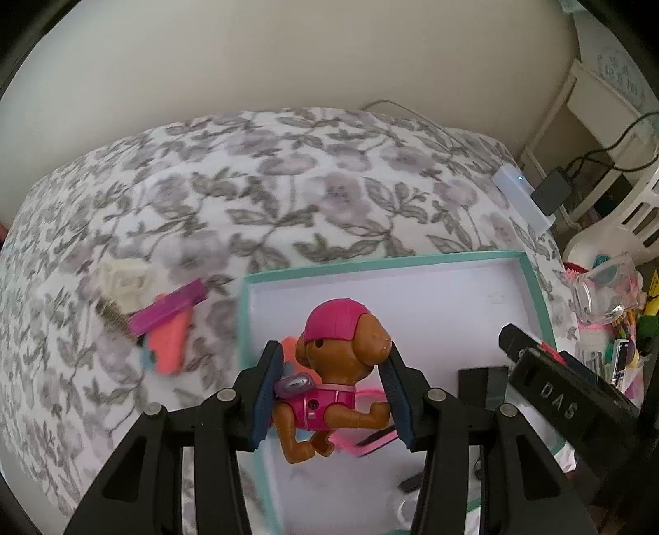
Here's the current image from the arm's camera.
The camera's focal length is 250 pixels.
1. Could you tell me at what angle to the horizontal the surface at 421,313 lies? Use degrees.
2
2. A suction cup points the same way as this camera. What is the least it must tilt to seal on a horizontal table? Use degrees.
26
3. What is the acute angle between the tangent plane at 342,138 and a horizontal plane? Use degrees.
0
